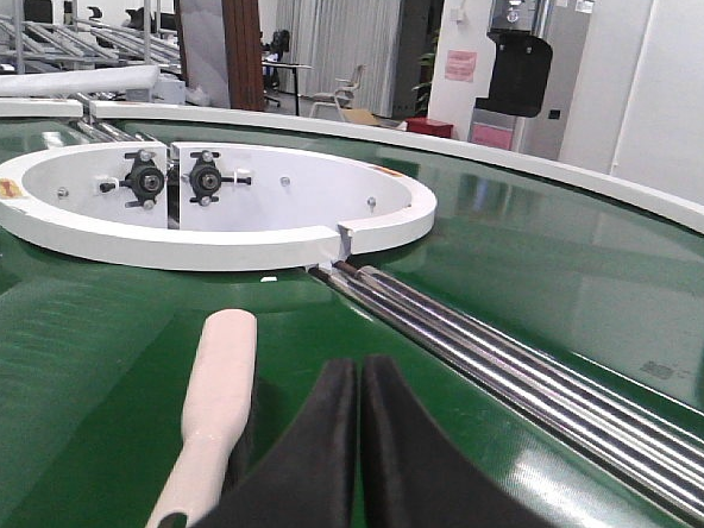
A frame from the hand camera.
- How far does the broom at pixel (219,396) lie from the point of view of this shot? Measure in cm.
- The depth is 34 cm.
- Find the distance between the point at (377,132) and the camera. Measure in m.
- Estimated at 1.63 m.
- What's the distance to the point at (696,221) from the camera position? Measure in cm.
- The point at (696,221) sits about 106 cm away.
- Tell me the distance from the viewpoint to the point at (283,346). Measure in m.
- I'd estimate 0.51 m.
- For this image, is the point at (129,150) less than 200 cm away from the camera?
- Yes
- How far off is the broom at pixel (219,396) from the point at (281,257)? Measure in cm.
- Around 33 cm, point to point.
